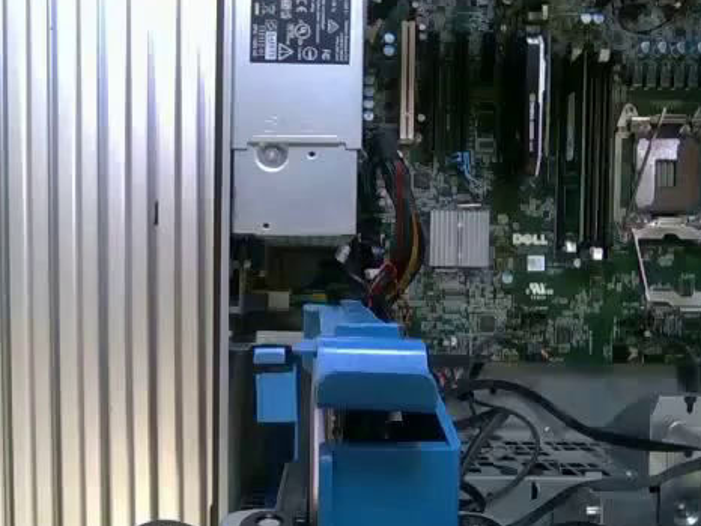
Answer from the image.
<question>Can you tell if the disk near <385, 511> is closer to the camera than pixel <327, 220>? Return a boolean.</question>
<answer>true</answer>
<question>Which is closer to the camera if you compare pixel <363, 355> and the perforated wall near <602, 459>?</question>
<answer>pixel <363, 355></answer>
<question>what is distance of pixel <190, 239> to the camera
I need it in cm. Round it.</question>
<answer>46cm</answer>
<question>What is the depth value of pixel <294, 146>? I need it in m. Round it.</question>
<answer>0.30m</answer>
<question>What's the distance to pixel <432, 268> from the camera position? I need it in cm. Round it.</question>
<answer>45cm</answer>
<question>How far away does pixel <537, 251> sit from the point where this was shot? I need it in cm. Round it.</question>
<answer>46cm</answer>
